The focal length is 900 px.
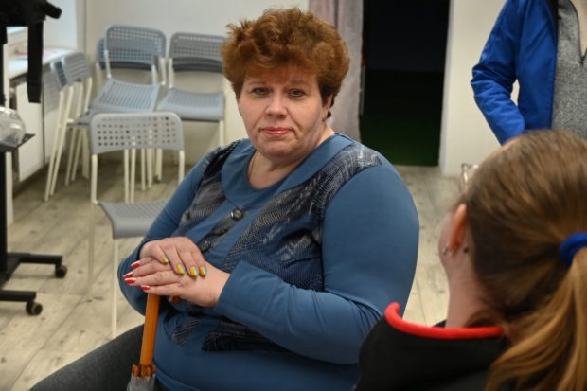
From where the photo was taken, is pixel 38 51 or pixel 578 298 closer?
pixel 578 298

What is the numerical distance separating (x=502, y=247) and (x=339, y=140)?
878mm

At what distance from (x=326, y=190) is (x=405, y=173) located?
458 centimetres

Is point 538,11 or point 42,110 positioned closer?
point 538,11

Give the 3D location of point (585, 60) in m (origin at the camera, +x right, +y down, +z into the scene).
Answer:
(0.80, -0.37, 2.49)

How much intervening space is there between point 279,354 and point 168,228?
0.49 m

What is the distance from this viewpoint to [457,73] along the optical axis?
616 cm

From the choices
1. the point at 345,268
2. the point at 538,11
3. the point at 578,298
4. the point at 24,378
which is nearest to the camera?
the point at 578,298

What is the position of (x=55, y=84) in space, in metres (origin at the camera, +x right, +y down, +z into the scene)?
(-1.52, -0.71, 5.77)

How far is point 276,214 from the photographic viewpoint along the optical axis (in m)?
1.82

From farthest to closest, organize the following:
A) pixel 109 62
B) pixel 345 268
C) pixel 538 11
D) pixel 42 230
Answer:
1. pixel 109 62
2. pixel 42 230
3. pixel 538 11
4. pixel 345 268

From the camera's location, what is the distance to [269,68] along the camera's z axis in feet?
6.15

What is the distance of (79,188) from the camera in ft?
19.1

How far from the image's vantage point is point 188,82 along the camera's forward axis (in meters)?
6.35

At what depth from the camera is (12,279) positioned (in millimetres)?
4281

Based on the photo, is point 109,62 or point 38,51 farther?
point 109,62

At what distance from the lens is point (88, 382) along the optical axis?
190cm

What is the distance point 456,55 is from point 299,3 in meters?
1.13

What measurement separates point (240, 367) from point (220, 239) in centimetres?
27

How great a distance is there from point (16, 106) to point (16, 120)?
1.98 meters

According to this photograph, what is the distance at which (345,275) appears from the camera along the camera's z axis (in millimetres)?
1732

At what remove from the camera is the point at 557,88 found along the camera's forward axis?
8.28ft

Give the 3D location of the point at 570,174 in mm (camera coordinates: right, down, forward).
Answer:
(323, -24, 1053)
